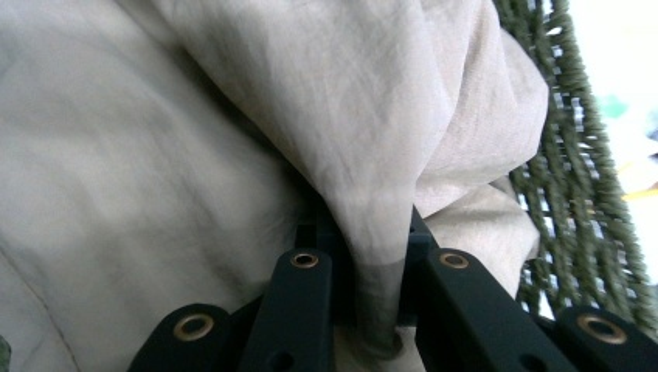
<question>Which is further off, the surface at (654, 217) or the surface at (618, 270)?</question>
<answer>The surface at (654, 217).</answer>
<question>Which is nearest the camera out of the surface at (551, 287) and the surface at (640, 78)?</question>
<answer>The surface at (551, 287).</answer>
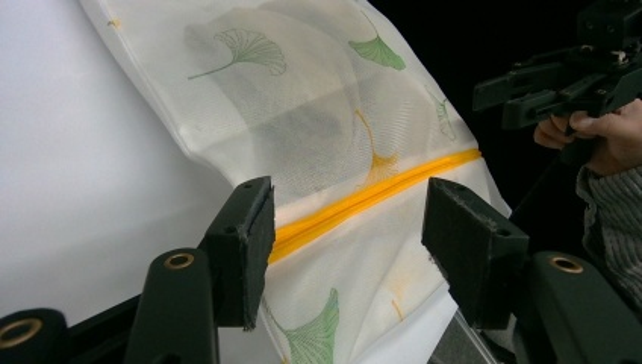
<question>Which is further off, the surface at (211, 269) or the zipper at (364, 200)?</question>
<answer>The zipper at (364, 200).</answer>
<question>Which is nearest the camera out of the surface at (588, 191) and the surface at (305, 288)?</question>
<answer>The surface at (305, 288).</answer>
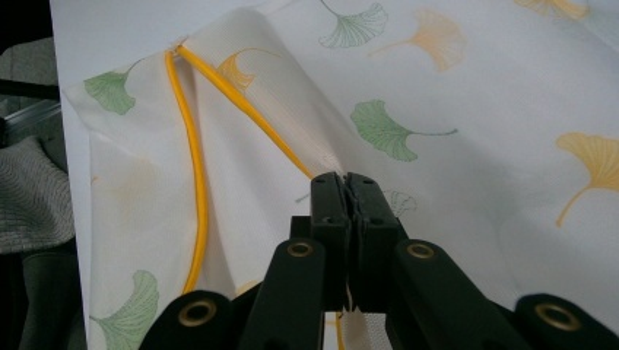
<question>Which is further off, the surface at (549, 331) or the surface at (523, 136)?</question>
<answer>The surface at (523, 136).</answer>
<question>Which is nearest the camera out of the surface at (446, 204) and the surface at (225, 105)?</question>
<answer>The surface at (446, 204).</answer>
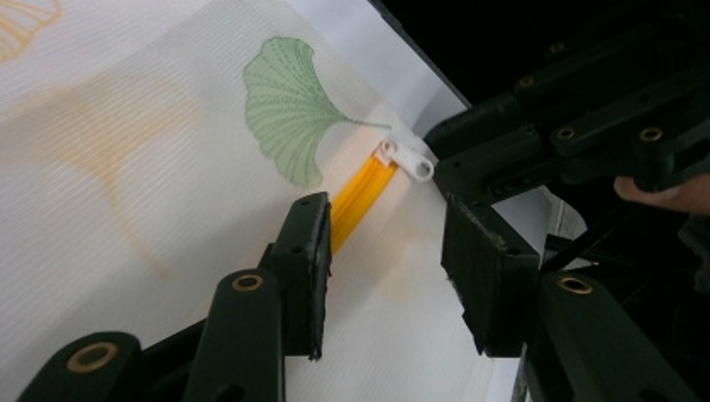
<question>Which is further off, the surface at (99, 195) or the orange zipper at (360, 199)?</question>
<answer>The orange zipper at (360, 199).</answer>
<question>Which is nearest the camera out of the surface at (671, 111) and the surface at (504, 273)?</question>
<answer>The surface at (504, 273).</answer>
